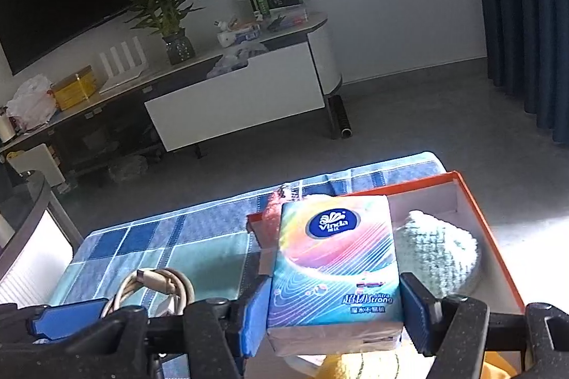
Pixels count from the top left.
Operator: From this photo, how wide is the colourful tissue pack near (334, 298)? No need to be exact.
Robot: 2 inches
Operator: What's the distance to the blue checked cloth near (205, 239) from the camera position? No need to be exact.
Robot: 19 inches
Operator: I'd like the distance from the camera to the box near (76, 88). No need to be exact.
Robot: 55 inches
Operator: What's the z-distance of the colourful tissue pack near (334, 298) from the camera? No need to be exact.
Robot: 5 inches
